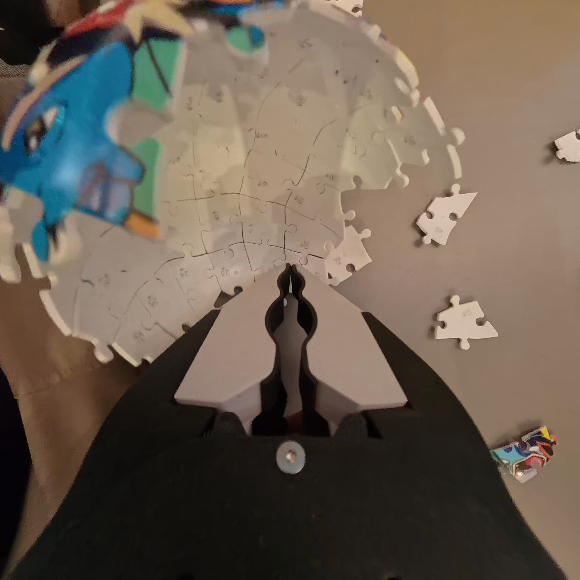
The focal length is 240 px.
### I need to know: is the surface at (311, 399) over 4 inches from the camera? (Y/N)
N

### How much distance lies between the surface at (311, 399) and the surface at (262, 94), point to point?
Estimated: 3.9 inches.

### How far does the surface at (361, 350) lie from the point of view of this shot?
That's 3.1 inches.

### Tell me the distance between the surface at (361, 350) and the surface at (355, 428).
About 1.0 inches, straight-line.

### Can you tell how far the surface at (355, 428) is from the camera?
Maybe 2.3 inches.

